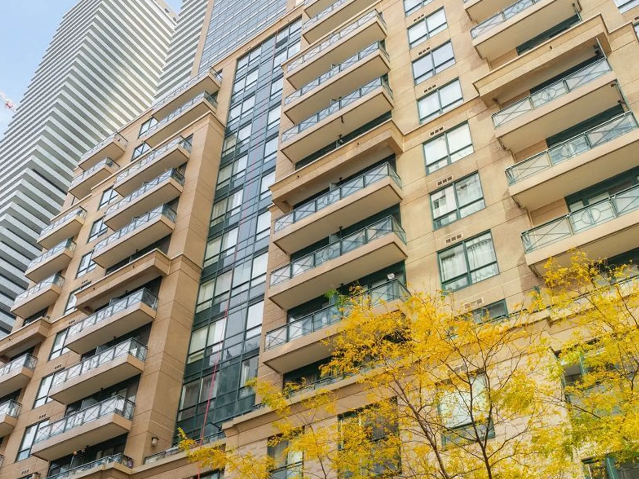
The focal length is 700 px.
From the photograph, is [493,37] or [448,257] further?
[493,37]

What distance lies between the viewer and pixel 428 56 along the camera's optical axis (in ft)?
115

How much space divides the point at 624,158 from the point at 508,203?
418 cm

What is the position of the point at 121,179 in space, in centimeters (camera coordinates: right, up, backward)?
(-1294, 385, -4615)

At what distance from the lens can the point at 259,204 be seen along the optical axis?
37.7 metres

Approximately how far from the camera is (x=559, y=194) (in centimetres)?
2531

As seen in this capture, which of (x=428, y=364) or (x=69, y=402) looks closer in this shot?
(x=428, y=364)

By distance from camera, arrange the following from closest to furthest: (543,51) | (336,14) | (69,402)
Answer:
(543,51)
(69,402)
(336,14)

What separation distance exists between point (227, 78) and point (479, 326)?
1429 inches

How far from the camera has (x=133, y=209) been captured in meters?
42.4

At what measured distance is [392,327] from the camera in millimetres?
16853

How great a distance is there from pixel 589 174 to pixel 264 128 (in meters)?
22.1

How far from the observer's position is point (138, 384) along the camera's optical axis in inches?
1296

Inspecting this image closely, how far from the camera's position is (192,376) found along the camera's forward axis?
32.7 metres

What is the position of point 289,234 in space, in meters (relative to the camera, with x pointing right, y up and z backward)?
(-1.33, 0.18, -31.70)

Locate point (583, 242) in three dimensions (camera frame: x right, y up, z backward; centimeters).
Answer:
(849, -14, -2241)

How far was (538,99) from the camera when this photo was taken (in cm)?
2752

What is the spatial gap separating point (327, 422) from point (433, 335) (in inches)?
311

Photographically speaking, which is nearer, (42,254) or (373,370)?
(373,370)

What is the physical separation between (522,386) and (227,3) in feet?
219

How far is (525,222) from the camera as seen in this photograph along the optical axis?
25.2 metres

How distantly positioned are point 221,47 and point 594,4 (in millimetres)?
44875

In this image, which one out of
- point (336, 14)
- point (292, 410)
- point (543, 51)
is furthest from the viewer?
point (336, 14)
